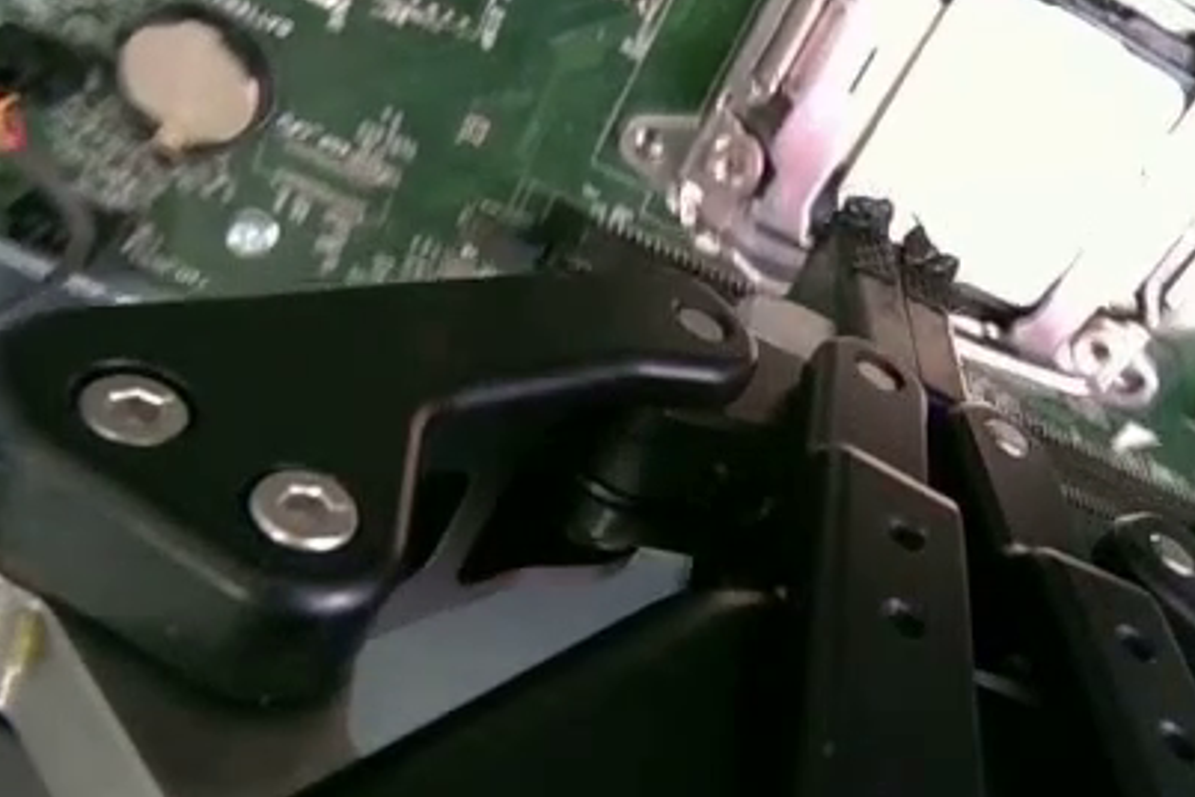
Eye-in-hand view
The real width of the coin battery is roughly 0.9 in.
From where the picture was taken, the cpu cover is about 6.8 in away.
